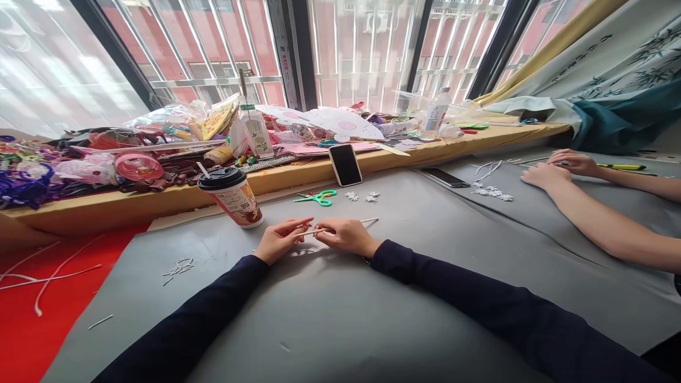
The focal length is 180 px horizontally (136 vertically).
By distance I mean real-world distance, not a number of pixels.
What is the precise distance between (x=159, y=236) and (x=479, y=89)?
2.06m

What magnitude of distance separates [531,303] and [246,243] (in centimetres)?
45.7

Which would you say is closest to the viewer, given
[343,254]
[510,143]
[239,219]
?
[343,254]

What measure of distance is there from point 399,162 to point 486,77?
4.508ft

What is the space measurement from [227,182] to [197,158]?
0.41 metres

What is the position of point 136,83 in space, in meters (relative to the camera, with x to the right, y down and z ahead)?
(-0.816, -0.576, 0.657)

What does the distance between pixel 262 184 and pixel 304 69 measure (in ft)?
2.73

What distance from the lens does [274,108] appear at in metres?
0.77

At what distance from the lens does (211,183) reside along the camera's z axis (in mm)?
318

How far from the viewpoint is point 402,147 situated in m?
0.68

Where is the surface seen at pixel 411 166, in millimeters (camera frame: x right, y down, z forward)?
(265, -123, 718)

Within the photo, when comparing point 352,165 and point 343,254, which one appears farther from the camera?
point 352,165

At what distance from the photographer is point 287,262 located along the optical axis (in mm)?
323

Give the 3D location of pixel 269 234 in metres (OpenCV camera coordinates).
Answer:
(-0.125, 0.100, 0.303)

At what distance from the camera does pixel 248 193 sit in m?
0.36

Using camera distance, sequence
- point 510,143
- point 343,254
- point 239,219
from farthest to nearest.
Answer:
point 510,143 > point 239,219 > point 343,254

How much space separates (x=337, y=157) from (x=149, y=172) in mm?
573

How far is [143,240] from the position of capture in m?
0.39

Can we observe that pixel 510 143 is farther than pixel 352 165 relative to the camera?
Yes

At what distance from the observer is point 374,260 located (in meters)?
0.30

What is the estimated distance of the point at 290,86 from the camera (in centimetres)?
92.4

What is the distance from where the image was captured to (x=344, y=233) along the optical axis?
30.5 cm
